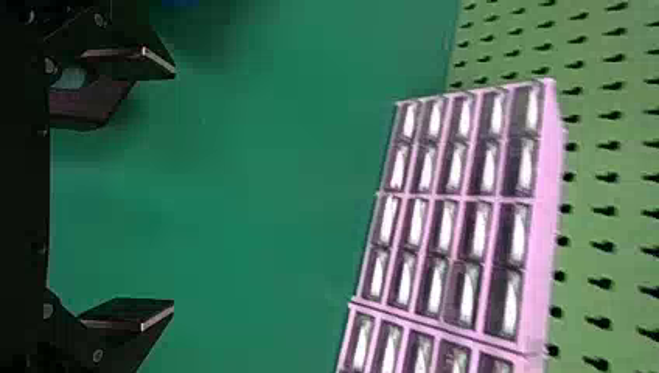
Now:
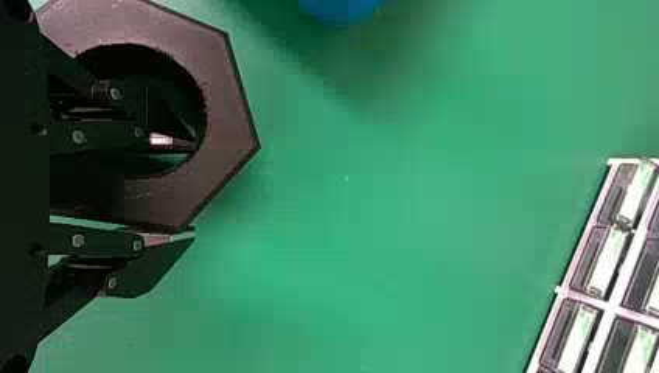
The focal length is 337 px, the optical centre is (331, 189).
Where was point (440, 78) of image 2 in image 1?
[266, 45]
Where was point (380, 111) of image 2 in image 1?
[224, 70]
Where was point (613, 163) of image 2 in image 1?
[398, 104]
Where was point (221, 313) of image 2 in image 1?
[122, 231]
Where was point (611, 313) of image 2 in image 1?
[404, 198]
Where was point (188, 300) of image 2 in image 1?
[91, 223]
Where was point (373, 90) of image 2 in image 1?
[216, 54]
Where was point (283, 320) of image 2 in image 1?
[175, 232]
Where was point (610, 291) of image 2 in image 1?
[402, 185]
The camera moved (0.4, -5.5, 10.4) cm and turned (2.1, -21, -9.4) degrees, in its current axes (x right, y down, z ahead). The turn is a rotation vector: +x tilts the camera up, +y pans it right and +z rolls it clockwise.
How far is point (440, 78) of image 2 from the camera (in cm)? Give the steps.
In image 1: (266, 45)
Lens distortion: small
Corrected for the turn = (266, 45) rotated by (-2.1, 21, 9.4) degrees = (414, 60)
Shift in x = 414 - 440 = -26 px
Pixels from centre = 414 - 331 = 83 px
Depth = (focal length · move right - pixels from centre · move ahead) / shift = (337 · 0.4 - 83 · 10.4) / (-26) = (134.8 - 863.2) / (-26) = -728.4 / (-26) = 28.0 cm
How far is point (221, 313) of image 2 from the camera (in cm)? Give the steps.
In image 1: (122, 231)
Lens distortion: small
Corrected for the turn = (122, 231) rotated by (-2.1, 21, 9.4) degrees = (262, 216)
Shift in y = 216 - 313 = -97 px
Pixels from centre = 216 - 189 = 27 px
Depth = (focal length · move down - pixels from centre · move ahead) / shift = (337 · (-5.5) - 27 · 10.4) / (-97) = (-1853.5 - 280.8) / (-97) = -2134.3 / (-97) = 22.0 cm
